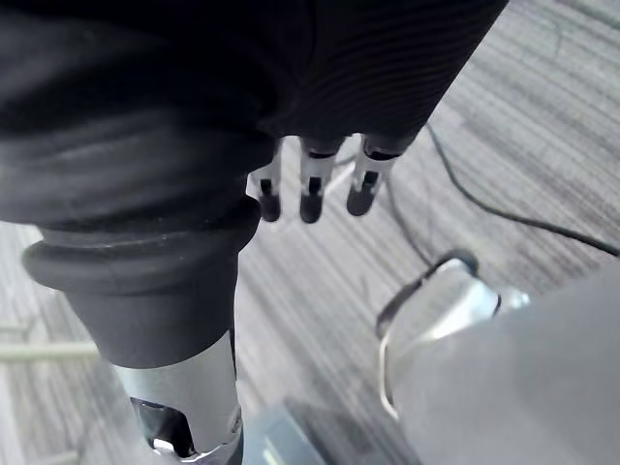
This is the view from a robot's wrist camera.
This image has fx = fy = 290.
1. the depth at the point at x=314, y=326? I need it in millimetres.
Roughly 553 millimetres from the viewpoint.
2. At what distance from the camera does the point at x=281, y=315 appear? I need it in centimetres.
The point at x=281, y=315 sits about 58.3 centimetres away.
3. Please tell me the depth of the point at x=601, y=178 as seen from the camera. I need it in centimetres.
I'd say 43.0 centimetres.
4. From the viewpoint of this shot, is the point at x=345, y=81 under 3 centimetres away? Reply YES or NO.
NO
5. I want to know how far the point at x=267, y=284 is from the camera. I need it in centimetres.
Its depth is about 60.7 centimetres.
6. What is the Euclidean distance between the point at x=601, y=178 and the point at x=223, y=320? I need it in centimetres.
Close to 59.5 centimetres.
